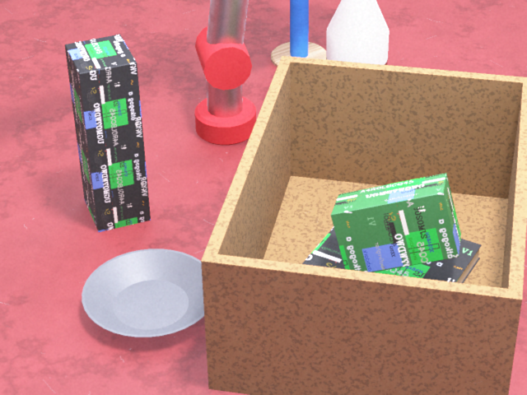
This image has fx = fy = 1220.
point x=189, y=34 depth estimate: 1.9 m
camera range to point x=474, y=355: 1.2 m
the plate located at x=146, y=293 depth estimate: 1.4 m
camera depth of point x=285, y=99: 1.4 m
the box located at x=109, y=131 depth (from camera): 1.4 m
